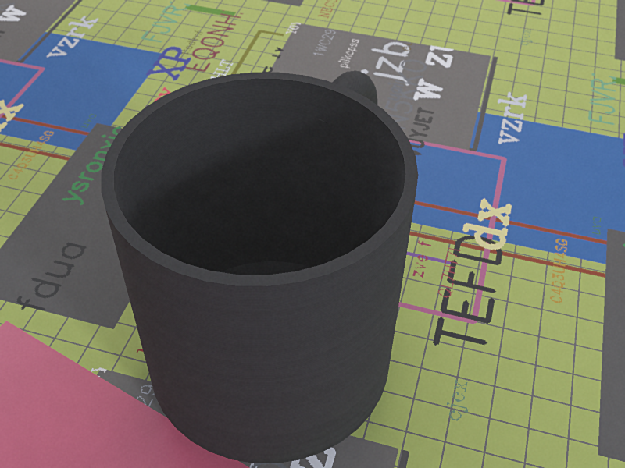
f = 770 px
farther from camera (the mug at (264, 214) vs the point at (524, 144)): the point at (524, 144)
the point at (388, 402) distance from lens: 232 millimetres
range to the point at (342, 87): 206 millimetres
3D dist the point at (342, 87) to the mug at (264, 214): 58 millimetres
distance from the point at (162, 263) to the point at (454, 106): 202 millimetres
